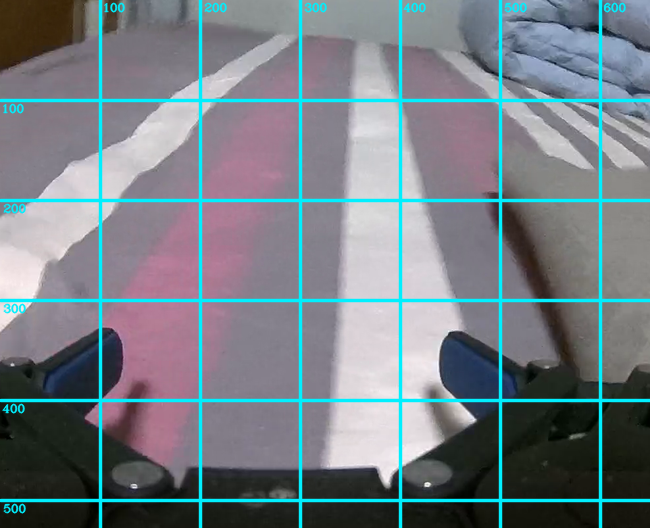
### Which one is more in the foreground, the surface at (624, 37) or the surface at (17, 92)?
surface at (17, 92)

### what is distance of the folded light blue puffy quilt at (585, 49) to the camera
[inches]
30.2

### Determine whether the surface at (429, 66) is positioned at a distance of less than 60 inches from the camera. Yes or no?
yes

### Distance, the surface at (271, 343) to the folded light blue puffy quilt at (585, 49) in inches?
34.8

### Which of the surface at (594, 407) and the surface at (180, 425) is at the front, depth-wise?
surface at (594, 407)

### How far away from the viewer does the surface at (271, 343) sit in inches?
7.6

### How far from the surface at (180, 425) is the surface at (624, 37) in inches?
39.5

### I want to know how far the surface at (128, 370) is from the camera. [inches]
6.7

